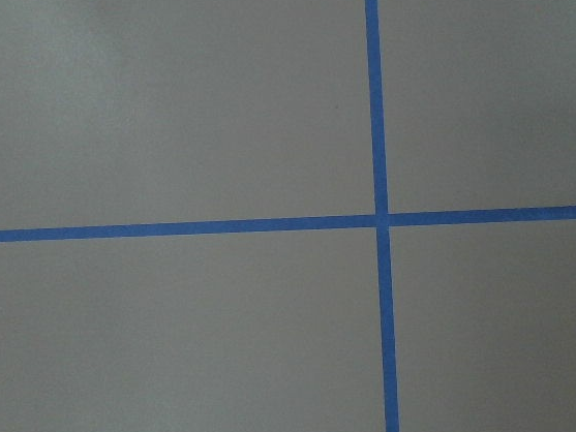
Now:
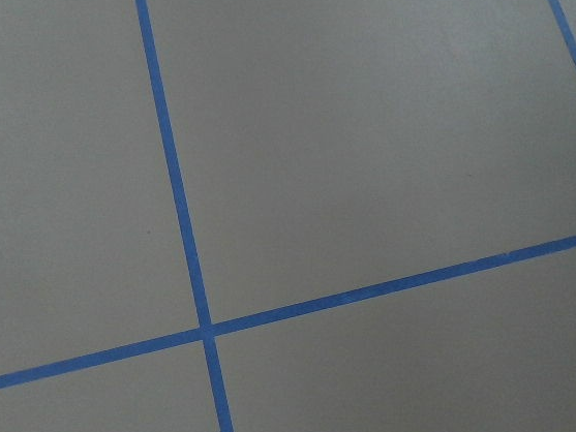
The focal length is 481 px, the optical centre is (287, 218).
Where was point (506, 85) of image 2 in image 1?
out of view
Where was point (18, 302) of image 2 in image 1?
[200, 156]
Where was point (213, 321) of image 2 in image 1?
[390, 211]
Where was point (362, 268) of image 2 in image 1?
[569, 184]
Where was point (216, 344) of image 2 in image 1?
[390, 234]
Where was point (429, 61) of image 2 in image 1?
out of view
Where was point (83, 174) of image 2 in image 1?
[277, 35]
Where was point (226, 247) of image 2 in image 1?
[417, 136]
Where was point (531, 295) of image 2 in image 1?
out of view
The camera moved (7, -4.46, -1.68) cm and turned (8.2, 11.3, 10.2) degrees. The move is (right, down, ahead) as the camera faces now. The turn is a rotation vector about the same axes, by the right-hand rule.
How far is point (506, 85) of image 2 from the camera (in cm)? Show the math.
Same point in image 1: out of view, so can't triangulate
Estimated depth ~ 46.0 cm
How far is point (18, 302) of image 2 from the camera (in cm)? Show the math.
Same point in image 1: (200, 156)
Lens distortion: small
With the camera's turn undone = (200, 156) rotated by (-8.2, -11.3, -10.2) degrees = (94, 249)
Parallax in x = 94 - 18 = 76 px
Pixels from centre = 94 - 287 = -193 px
Depth = (focal length * move right - pixels from centre * move ahead) / parallax = (481 * 7 - (-193) * (-1.68)) / 76 = (3367 - 324.24) / 76 = 3042.76 / 76 = 40.0 cm
